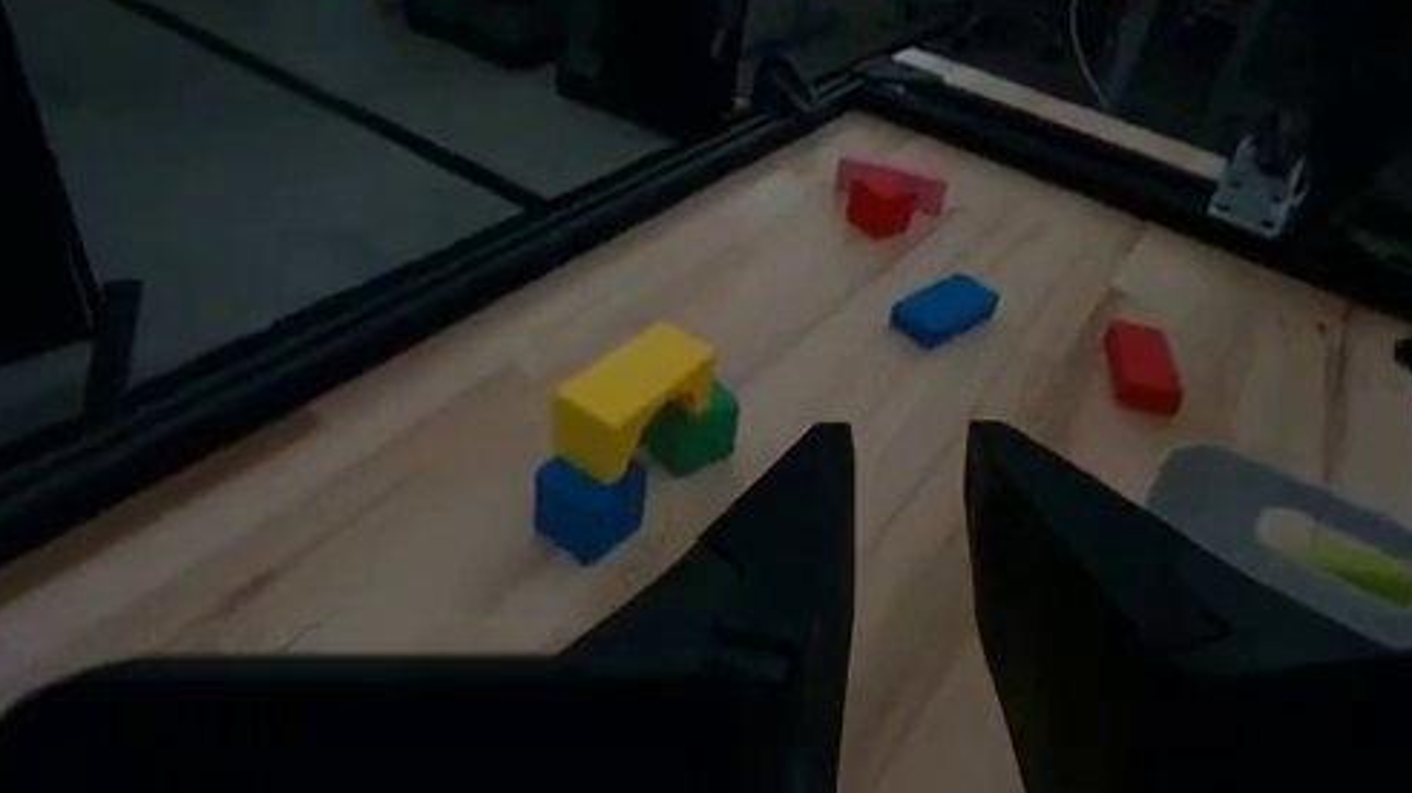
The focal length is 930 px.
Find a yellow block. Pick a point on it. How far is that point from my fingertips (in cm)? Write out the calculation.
Where the fingertips would meet: pixel (915, 470), depth ≈ 11.0 cm
Yellow block: pixel (654, 372), depth ≈ 34.9 cm
Forward = object depth - fingertip depth = 34.9 - 11.0 = 23.9 cm
Right of the fingertips ≈ -7.6 cm
Down from the fingertips ≈ 0.5 cm
Distance = √(forward² + right² + down²) = √(23.9² + (-7.6)² + 0.5²) = 25.1 cm
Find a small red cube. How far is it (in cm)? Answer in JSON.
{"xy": [1145, 374], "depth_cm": 48.2}
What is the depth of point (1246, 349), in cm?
55.3
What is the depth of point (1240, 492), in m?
0.34
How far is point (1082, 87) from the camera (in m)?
3.13
